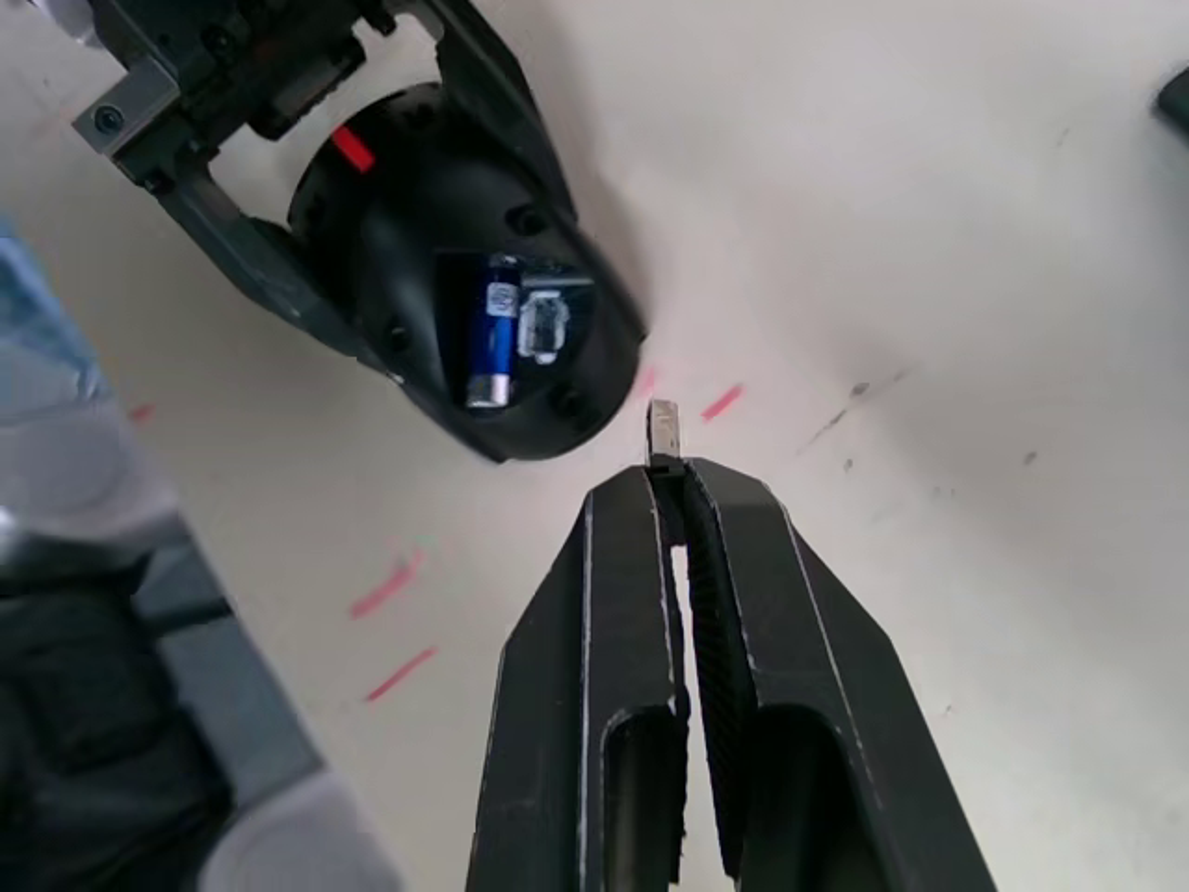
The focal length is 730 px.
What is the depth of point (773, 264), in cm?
18.7
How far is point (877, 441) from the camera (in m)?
0.174
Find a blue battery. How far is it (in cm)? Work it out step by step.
Location: (493, 335)
Endpoints: (487, 407), (502, 256)
Apparent span = sqrt((502 - 487)^2 + (407 - 256)^2) = 152 px
Real span: about 3.7 cm
Distance from the camera = focal length * real span / apparent span = 730 * 3.7 / 152 = 17.8 cm
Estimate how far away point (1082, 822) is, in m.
0.152
